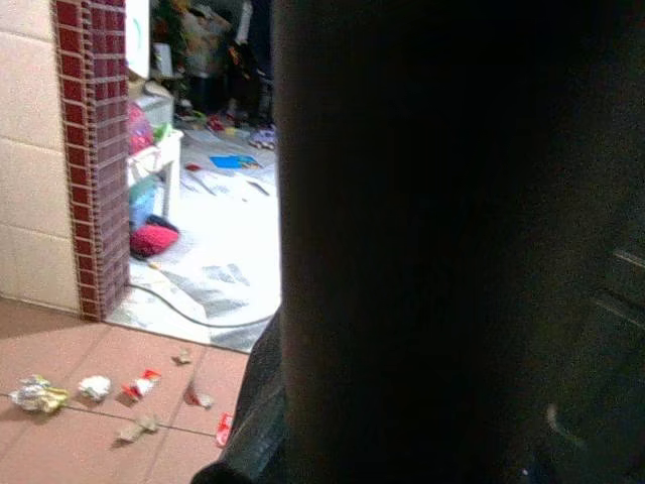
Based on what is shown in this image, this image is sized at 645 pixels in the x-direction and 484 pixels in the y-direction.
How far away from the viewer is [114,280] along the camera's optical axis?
46.42 inches

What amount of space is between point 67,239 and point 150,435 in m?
0.517

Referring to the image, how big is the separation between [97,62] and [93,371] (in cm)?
72.2

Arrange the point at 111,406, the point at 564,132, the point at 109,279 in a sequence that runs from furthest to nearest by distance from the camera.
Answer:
the point at 109,279, the point at 111,406, the point at 564,132

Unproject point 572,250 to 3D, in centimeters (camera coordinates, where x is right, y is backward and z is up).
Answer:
(3.9, -6.3, -0.2)

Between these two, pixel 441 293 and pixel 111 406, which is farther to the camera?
pixel 111 406

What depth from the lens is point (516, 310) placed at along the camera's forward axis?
0.207 ft

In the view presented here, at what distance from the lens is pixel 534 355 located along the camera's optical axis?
67mm

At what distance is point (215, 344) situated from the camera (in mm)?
1178

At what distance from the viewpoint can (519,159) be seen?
58mm

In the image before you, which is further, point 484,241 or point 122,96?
point 122,96

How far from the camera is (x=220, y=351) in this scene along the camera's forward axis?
3.792ft

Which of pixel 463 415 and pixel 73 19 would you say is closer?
pixel 463 415

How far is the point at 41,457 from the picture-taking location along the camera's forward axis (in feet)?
2.738

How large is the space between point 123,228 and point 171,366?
1.344 ft

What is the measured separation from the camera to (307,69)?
0.198 feet

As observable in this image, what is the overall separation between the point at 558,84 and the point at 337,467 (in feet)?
0.232

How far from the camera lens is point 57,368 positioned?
3.305ft

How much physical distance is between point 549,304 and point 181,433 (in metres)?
1.027

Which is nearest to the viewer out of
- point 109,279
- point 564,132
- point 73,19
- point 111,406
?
point 564,132

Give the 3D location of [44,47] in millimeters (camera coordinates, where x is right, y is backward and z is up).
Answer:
(-552, -828, 376)

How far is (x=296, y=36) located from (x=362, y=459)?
2.74 inches

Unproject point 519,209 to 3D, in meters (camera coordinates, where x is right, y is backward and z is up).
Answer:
(0.028, -0.059, 0.004)
